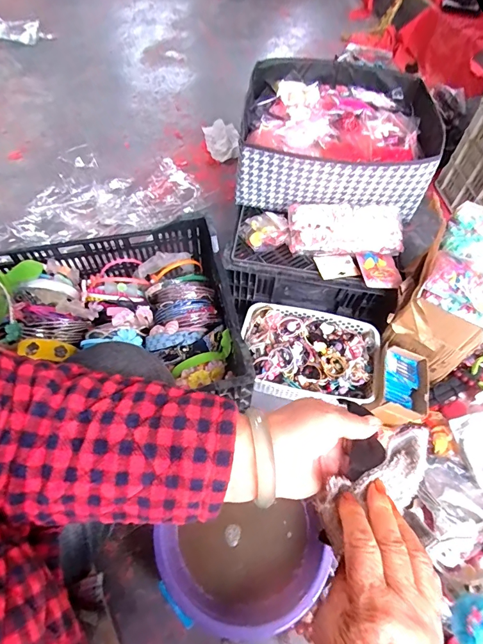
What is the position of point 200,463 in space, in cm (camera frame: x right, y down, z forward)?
(-2.9, 9.9, 26.2)

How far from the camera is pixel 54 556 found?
301mm

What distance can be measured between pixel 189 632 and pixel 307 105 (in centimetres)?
103.2

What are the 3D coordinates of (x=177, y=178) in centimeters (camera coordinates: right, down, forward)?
(-18.8, -42.5, 110.7)

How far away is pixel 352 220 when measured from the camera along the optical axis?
771 mm

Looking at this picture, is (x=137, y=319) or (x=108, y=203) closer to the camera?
(x=137, y=319)

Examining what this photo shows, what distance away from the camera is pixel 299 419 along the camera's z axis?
28.9cm

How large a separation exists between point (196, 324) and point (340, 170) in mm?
413

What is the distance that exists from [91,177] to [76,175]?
0.040 metres

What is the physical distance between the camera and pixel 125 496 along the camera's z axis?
26.5 cm

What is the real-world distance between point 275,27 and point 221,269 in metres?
1.769

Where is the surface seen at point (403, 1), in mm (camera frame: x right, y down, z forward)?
(703, -1394, 1630)

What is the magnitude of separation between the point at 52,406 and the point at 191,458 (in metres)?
0.109

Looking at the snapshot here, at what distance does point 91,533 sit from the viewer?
385 mm

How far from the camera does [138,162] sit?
4.148 ft

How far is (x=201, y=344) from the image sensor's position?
0.738 meters

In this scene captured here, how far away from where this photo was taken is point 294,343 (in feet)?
2.584

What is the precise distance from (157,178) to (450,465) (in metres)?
1.029

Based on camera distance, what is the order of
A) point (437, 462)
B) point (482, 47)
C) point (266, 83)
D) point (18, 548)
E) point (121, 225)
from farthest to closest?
point (482, 47), point (121, 225), point (266, 83), point (437, 462), point (18, 548)

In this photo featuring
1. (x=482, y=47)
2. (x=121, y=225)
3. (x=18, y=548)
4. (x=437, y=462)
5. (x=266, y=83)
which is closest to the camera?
(x=18, y=548)

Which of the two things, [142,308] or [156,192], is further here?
[156,192]

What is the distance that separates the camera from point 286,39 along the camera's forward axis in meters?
1.745

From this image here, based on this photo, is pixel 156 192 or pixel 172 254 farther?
pixel 156 192
